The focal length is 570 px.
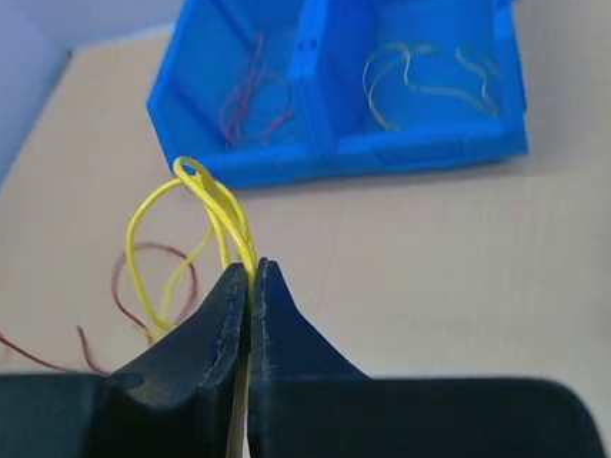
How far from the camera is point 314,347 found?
90 mm

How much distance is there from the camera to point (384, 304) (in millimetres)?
426

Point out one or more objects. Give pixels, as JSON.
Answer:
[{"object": "yellow cable", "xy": [189, 163]}]

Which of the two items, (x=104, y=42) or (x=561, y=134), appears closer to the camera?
(x=561, y=134)

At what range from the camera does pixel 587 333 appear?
36.4cm

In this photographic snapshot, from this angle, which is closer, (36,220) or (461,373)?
(461,373)

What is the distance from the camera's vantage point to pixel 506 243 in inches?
16.22

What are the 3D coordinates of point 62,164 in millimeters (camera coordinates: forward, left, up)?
(680, 302, 80)

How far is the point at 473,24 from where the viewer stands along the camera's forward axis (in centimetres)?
51.7

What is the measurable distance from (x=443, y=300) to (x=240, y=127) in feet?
0.920

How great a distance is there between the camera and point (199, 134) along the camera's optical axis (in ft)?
1.814

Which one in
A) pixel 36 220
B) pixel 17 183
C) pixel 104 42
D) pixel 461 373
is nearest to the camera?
pixel 461 373

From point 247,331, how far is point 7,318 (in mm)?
575

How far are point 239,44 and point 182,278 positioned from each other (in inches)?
11.02

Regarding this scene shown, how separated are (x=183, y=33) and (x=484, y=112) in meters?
0.293

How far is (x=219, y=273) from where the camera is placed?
19.79 inches

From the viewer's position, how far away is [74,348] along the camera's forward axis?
52.7 centimetres

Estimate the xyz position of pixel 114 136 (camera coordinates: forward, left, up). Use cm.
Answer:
(66.3, 23.0, 11.2)
